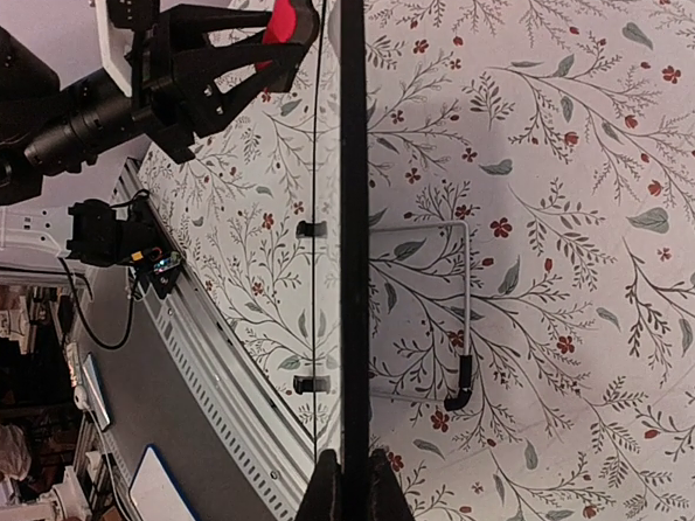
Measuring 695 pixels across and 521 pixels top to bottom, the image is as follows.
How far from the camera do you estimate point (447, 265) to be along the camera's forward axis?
12.71 inches

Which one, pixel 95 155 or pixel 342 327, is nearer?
pixel 342 327

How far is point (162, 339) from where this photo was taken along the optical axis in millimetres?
553

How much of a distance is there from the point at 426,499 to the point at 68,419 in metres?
3.65

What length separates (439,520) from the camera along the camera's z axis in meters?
0.30

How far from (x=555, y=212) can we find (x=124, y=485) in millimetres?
868

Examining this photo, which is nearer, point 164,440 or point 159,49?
point 159,49

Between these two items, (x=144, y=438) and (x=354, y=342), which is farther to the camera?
(x=144, y=438)

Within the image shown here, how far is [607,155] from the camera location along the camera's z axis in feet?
0.83

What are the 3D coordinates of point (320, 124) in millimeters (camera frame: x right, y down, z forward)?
(-29, -146, 411)

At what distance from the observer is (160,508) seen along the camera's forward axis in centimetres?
54.7

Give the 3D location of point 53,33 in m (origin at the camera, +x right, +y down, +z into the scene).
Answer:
(-0.464, -0.357, 0.436)

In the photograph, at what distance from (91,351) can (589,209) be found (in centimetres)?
90.2

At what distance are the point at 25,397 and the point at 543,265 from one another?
402.3 centimetres

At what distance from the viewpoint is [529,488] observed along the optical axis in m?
0.26

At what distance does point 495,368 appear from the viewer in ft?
0.96

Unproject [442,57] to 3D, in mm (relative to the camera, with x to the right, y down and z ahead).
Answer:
(89, -192, 337)

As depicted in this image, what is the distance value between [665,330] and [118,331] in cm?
78.3

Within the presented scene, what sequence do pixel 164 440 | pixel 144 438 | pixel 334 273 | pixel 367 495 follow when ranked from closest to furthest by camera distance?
pixel 367 495 < pixel 334 273 < pixel 164 440 < pixel 144 438

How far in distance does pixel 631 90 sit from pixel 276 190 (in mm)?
368

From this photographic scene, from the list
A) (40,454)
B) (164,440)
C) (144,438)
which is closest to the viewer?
(164,440)

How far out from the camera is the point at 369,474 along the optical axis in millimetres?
76

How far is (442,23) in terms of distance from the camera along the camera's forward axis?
1.110 ft
